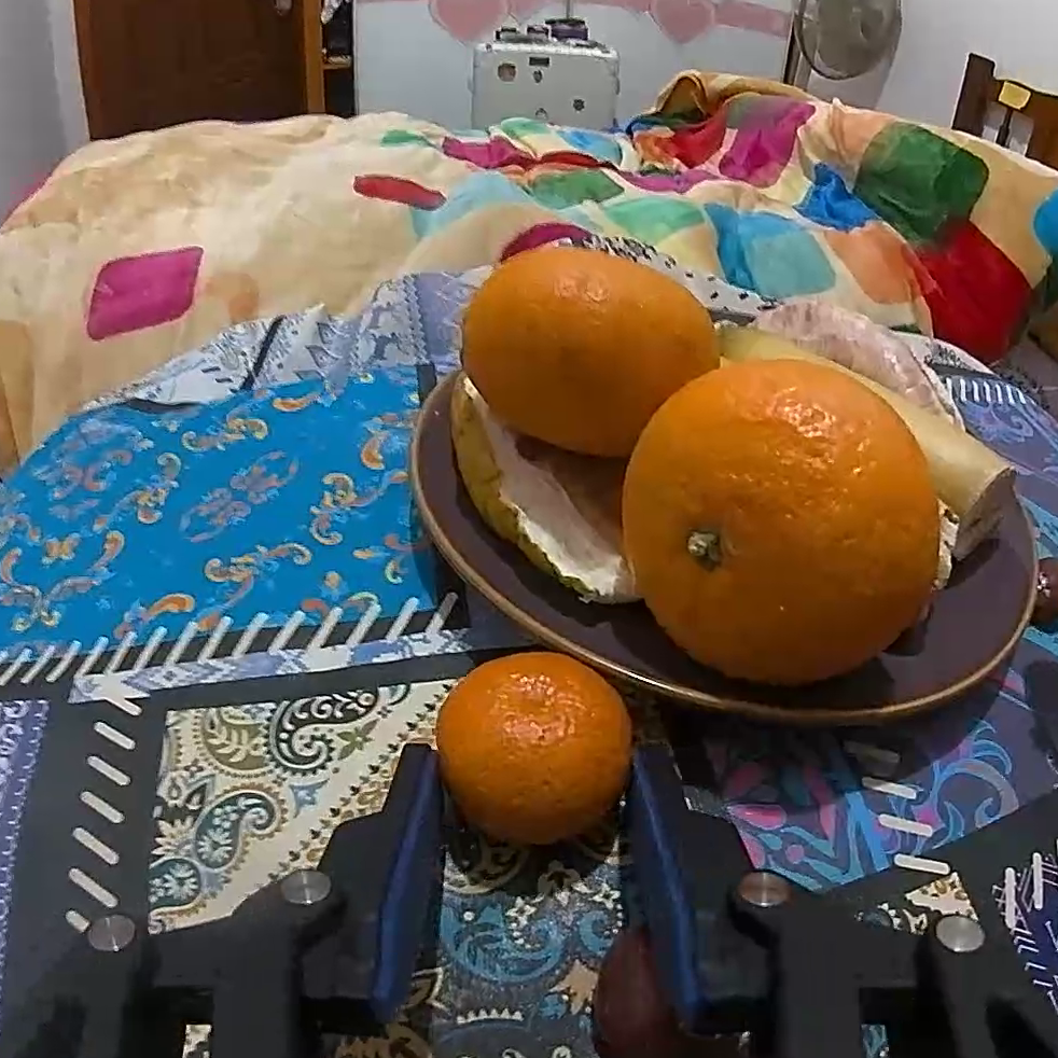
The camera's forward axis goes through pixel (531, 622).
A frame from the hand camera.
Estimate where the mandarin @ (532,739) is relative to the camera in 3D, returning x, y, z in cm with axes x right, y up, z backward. (-0.1, -2.4, -11.1)
